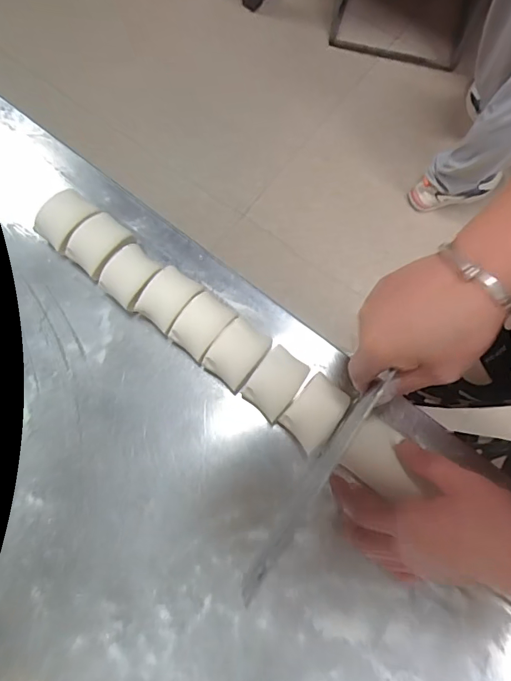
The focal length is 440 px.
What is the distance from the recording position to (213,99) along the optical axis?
1416mm

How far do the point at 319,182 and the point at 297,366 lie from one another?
3.503 ft

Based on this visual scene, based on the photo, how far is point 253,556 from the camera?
36.3cm

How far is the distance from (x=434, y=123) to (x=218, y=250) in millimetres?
796

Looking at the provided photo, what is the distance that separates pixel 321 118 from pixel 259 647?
139.6 centimetres

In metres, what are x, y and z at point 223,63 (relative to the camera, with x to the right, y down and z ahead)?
(-0.105, -0.909, 1.446)

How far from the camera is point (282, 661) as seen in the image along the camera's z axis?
1.136 ft

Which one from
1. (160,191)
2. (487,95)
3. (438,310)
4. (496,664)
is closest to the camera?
(438,310)

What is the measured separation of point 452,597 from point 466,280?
0.26 meters

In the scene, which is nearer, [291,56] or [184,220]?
[184,220]

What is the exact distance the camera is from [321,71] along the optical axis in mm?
1398

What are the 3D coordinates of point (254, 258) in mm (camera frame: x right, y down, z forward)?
(-2, -231, 1234)

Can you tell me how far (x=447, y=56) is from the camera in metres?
1.35

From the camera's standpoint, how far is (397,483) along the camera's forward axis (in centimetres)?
34.8

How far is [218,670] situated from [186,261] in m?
0.35

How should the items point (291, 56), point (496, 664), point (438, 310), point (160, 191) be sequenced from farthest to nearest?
point (291, 56) → point (160, 191) → point (496, 664) → point (438, 310)

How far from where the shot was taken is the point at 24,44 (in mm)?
1451

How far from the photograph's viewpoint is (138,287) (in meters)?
0.40

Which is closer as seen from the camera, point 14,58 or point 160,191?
point 160,191

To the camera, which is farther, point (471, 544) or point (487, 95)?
point (487, 95)

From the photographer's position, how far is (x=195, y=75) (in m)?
1.45

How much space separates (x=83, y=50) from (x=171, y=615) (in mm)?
1741

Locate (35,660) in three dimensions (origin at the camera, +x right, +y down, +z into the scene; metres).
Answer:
(-0.173, 0.252, 0.348)
